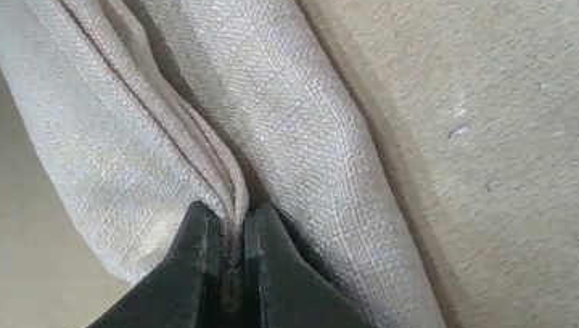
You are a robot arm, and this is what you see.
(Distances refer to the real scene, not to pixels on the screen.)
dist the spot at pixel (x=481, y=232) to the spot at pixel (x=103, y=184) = 84 mm
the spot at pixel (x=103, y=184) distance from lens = 159 mm
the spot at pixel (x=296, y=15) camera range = 141 mm
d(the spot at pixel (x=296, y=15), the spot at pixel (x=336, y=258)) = 49 mm
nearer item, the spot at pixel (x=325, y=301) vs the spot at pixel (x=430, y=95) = The spot at pixel (x=325, y=301)
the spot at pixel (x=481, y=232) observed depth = 123 mm
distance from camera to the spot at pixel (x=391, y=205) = 130 mm
